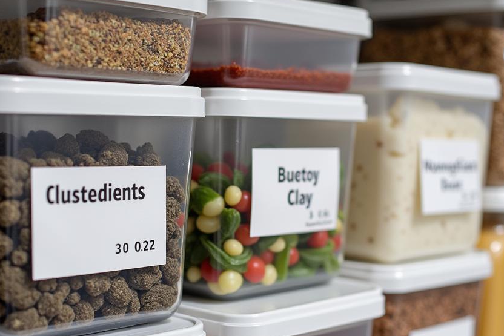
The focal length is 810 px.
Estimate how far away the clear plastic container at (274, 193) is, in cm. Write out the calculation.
Edges: (272, 90), (272, 292)
True span ~ 20.8 cm
Apparent span = 292 - 90 = 202 px
Depth = focal length * true span / apparent span = 810 * 20.8 / 202 = 83.4 cm
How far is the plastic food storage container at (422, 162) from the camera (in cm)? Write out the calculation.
Edges: (417, 63), (417, 260)
True span ~ 24.1 cm
Apparent span = 260 - 63 = 197 px
Depth = focal length * true span / apparent span = 810 * 24.1 / 197 = 99.1 cm
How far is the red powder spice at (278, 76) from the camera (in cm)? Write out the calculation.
Edges: (190, 74), (351, 80)
True span ~ 16.7 cm
Apparent span = sqrt((351 - 190)**2 + (80 - 74)**2) = 161 px
Depth = focal length * true span / apparent span = 810 * 16.7 / 161 = 84.0 cm
